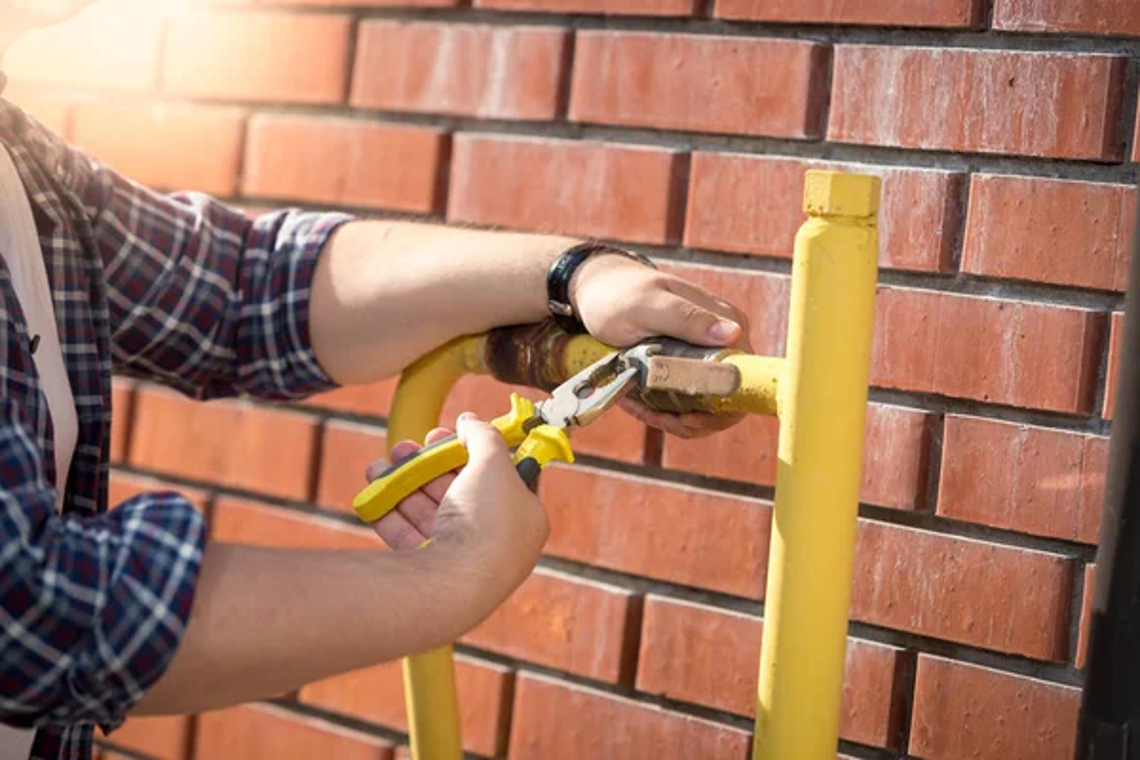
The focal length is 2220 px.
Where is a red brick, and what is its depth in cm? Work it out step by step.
Position in the image: (979, 99)
Edges: (835, 92), (1120, 107)
Apparent span = √((1120 − 835)² + (107 − 92)²) = 285 px
Actual span ≈ 19.9 cm
Distance from the camera = focal length × actual span / apparent span = 2220 × 19.9 / 285 = 155.0 cm
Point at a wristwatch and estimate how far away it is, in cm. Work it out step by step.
Position in the image: (567, 276)
Edges: (551, 316), (608, 246)
Apparent span = √((608 − 551)² + (316 − 246)²) = 90 px
Actual span ≈ 6.2 cm
Distance from the camera = focal length × actual span / apparent span = 2220 × 6.2 / 90 = 152.9 cm
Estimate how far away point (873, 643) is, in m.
1.606
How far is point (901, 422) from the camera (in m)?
1.588
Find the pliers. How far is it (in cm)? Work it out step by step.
Position in the image: (515, 432)
Edges: (356, 508), (637, 375)
Apparent span = √((637 − 356)² + (508 − 375)²) = 311 px
Actual span ≈ 19.0 cm
Distance from the camera = focal length × actual span / apparent span = 2220 × 19.0 / 311 = 135.6 cm
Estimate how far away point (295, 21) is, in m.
1.910
